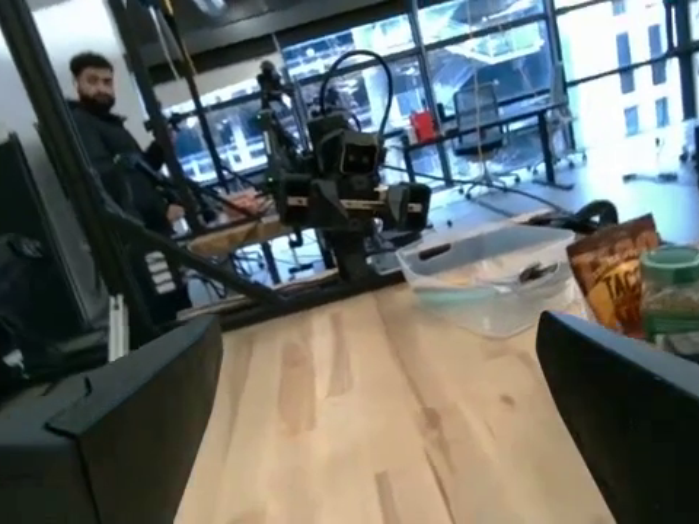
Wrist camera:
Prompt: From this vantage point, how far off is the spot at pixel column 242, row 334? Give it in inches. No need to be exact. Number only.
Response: 29

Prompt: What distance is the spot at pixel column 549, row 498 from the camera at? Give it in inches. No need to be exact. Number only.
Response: 12

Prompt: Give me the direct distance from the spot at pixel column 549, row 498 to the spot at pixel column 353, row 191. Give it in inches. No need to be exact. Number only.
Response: 15

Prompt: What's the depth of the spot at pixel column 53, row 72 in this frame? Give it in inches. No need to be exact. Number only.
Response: 26

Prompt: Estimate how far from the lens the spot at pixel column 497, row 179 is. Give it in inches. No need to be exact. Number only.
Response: 179

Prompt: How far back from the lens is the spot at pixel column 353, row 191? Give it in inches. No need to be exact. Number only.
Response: 23

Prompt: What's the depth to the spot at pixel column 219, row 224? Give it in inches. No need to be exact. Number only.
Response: 73

